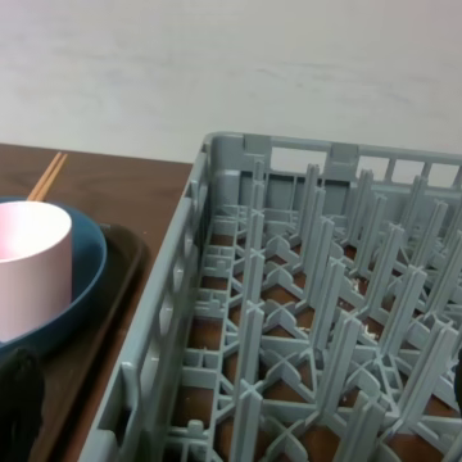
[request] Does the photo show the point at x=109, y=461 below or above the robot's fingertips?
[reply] below
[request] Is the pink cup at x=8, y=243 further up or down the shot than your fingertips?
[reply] up
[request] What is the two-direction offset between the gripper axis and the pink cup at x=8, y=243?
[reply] left: 0.172 meters, down: 0.065 meters
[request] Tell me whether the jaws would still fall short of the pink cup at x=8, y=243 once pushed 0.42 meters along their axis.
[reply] nope
